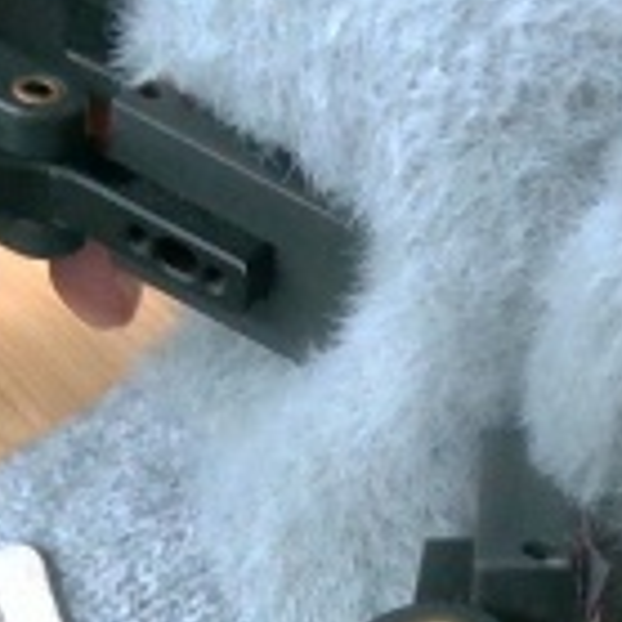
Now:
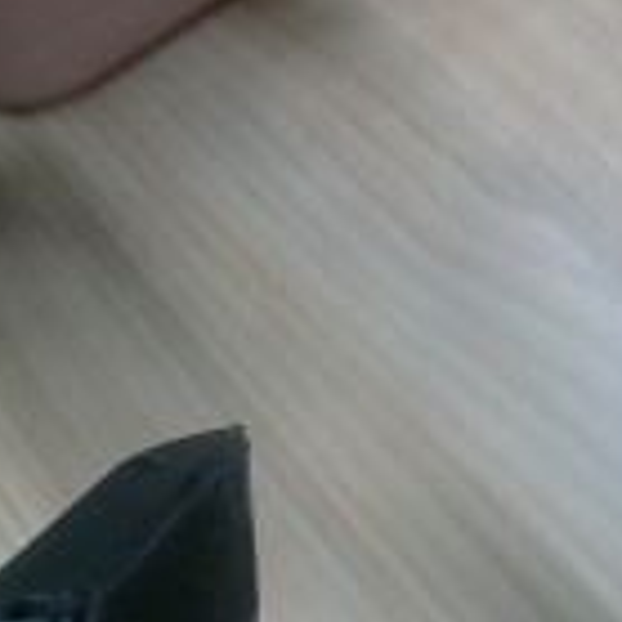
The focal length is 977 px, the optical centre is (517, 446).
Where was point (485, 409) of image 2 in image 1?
hidden
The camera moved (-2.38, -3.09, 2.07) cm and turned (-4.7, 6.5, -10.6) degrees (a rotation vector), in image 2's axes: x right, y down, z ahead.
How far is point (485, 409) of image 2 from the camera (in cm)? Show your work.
Match in image 1: hidden, so can't triangulate
Depth ≈ 18.4 cm
